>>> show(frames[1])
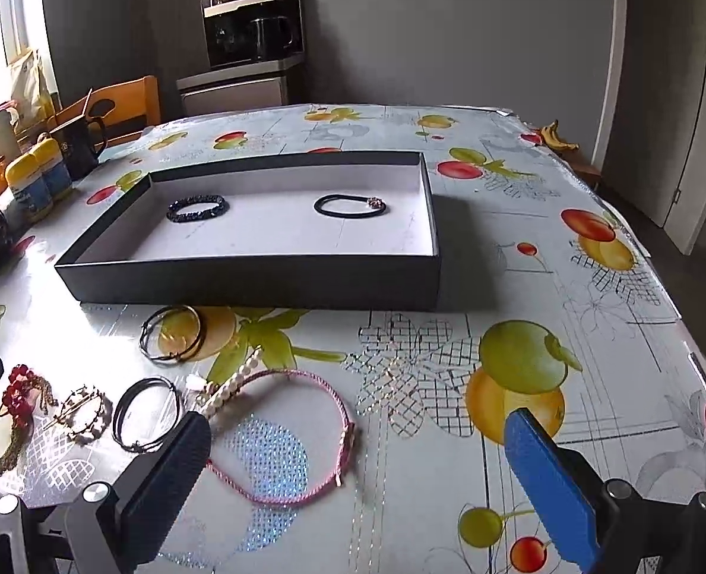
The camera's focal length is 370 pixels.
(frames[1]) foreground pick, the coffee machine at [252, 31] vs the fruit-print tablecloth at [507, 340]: The fruit-print tablecloth
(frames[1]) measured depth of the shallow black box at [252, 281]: 21.9 cm
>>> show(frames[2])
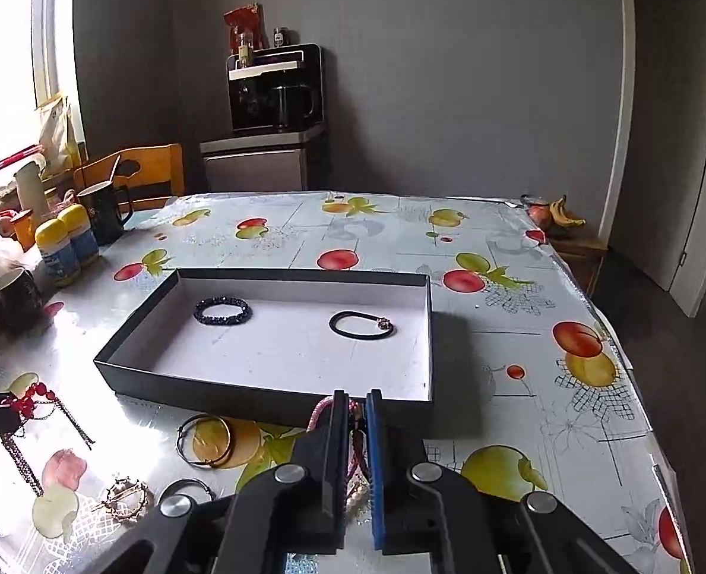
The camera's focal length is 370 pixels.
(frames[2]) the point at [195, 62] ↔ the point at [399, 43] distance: 89.7 cm
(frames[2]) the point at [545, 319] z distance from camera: 36.2 cm
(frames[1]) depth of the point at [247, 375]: 19.4 cm
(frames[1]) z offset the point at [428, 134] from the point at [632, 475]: 36.8 cm
